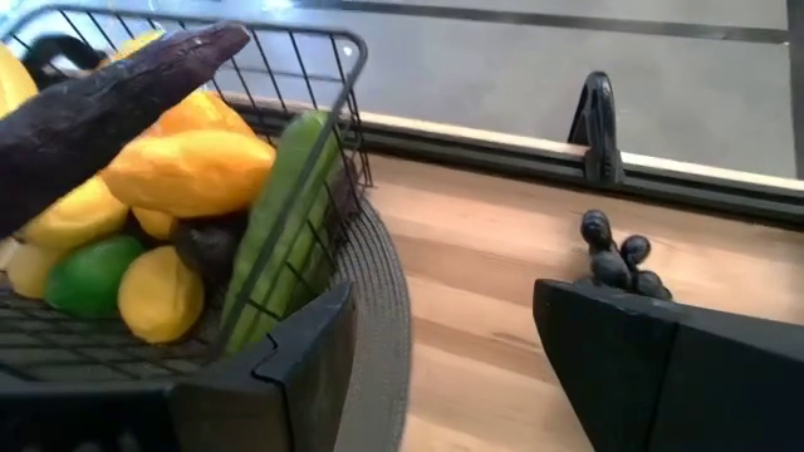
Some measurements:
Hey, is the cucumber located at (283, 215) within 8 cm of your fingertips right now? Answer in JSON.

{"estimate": false}

